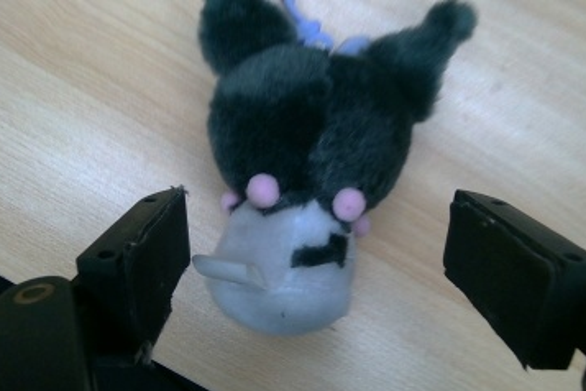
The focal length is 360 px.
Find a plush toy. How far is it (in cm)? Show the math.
Position in the image: (317, 107)
Edge pixels: (329, 324), (337, 50)
Size in the image = √((337 - 329)² + (324 - 50)²) = 274 px
True size ≈ 8.6 cm
Depth = focal length × true size / size in the image = 360 × 8.6 / 274 = 11.3 cm
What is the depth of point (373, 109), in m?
0.11
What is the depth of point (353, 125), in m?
0.11
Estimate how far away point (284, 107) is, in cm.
10.8
